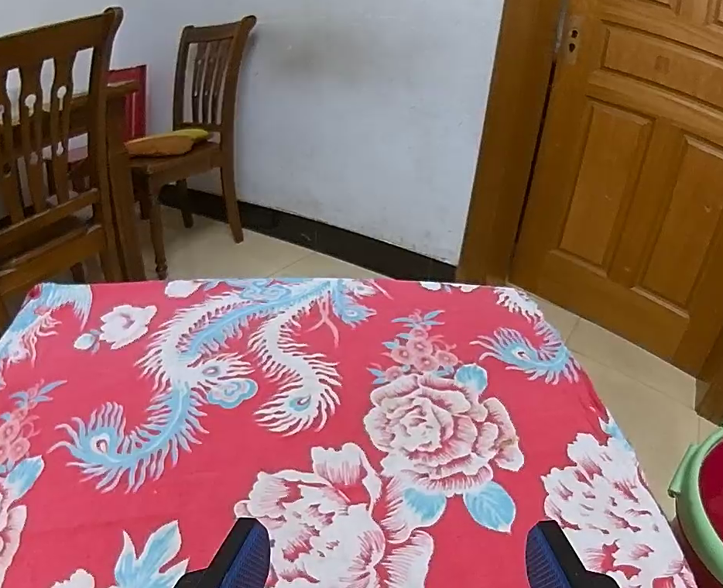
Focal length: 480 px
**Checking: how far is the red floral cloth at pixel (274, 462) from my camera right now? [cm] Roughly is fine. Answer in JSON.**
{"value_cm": 29}

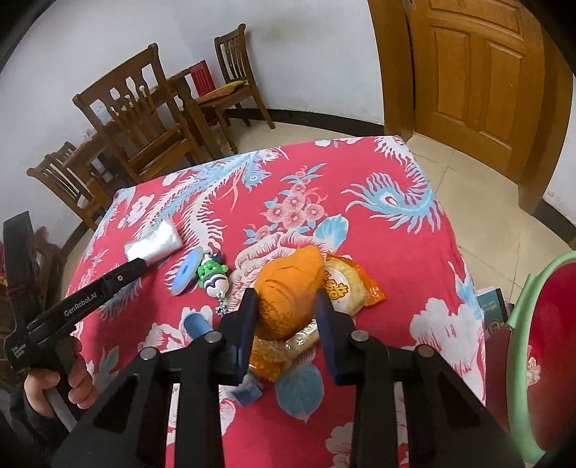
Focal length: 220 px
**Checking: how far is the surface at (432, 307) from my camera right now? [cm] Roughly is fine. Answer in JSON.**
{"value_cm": 12}

